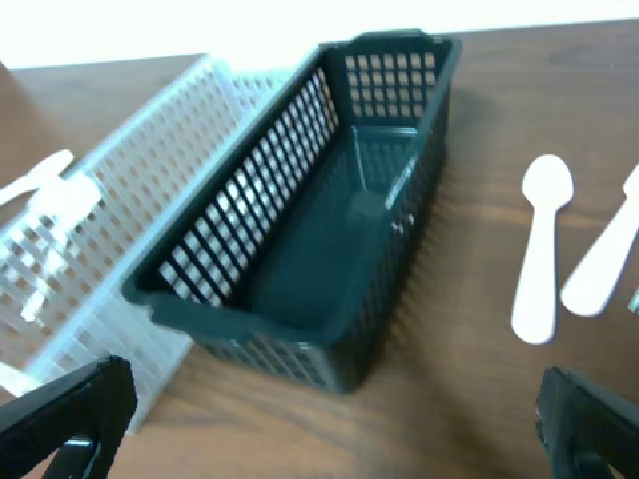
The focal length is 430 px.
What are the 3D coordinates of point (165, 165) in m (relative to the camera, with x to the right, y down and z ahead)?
(-0.139, -0.067, 0.394)

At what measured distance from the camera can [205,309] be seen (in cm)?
19.4

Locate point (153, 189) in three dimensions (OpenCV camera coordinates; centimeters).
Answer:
(-14.6, -4.4, 38.5)

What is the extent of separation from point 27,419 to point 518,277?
269mm

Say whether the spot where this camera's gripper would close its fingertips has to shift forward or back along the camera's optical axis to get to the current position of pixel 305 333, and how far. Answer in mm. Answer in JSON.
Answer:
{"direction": "forward", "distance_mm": 85}

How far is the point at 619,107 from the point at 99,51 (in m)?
0.822

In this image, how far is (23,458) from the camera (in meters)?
0.066

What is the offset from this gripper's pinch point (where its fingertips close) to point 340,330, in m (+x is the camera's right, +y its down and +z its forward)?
(0.006, 0.003, 0.080)

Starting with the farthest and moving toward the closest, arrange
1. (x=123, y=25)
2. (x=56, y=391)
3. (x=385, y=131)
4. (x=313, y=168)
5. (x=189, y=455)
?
(x=123, y=25) → (x=385, y=131) → (x=313, y=168) → (x=189, y=455) → (x=56, y=391)

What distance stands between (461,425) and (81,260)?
0.949 ft

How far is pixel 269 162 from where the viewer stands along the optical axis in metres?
0.330

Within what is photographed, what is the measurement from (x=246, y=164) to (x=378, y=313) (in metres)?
0.140

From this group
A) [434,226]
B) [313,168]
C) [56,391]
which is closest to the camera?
[56,391]

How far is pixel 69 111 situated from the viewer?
0.658 meters

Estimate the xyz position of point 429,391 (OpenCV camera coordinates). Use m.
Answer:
(0.061, 0.084, 0.236)

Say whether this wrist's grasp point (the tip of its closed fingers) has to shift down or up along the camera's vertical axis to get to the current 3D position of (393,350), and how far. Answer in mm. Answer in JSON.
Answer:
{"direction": "down", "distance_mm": 32}

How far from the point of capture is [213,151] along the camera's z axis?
17.42 inches

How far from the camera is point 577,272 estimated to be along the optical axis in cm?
26.1

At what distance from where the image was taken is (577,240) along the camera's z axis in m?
0.281

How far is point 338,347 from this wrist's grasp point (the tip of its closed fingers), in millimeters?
102

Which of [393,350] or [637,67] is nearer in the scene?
[393,350]

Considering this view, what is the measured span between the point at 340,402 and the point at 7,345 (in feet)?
0.739

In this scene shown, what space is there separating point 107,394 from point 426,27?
1.941ft

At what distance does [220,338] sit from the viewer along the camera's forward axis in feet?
0.601

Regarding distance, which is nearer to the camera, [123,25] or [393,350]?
[393,350]

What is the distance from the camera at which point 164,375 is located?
278 millimetres

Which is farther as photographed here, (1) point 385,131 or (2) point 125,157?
(1) point 385,131
